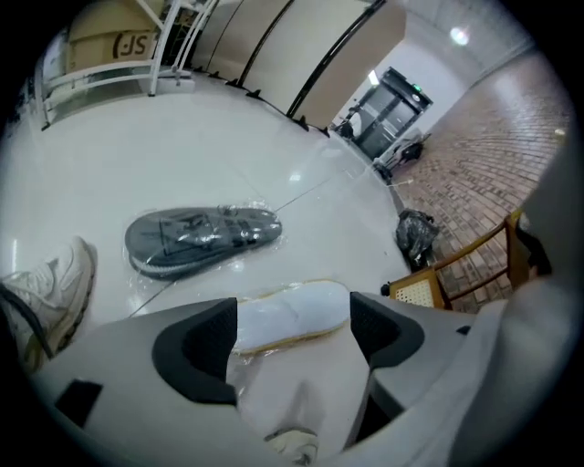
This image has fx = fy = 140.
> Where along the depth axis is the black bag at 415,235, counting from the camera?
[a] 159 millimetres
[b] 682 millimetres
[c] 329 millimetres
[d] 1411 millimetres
b
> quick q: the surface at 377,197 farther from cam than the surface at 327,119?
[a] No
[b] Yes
a
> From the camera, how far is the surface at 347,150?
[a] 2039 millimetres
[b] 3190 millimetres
a
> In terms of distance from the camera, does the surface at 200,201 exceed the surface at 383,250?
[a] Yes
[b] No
b
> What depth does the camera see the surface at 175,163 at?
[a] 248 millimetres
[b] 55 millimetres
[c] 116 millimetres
a
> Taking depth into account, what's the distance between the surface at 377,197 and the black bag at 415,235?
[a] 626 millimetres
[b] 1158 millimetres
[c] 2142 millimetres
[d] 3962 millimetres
a
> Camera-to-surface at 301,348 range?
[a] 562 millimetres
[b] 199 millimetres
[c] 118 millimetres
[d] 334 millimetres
b
